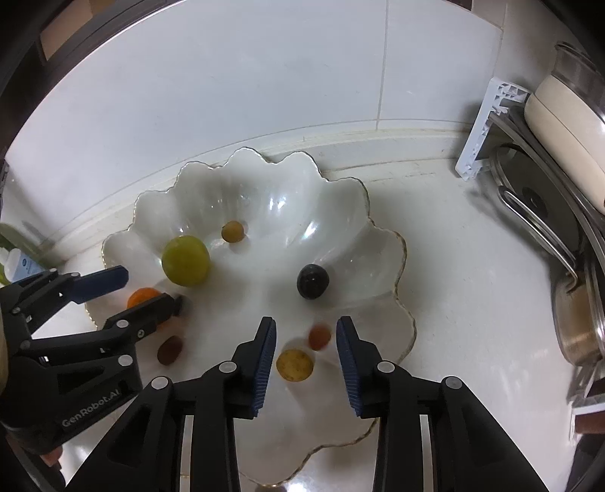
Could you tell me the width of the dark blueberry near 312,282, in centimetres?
2.5 centimetres.

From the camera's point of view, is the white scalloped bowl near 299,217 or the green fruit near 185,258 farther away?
The white scalloped bowl.

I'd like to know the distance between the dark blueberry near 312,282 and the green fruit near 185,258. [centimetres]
11.3 centimetres.

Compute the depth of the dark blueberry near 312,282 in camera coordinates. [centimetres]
18.7 centimetres.

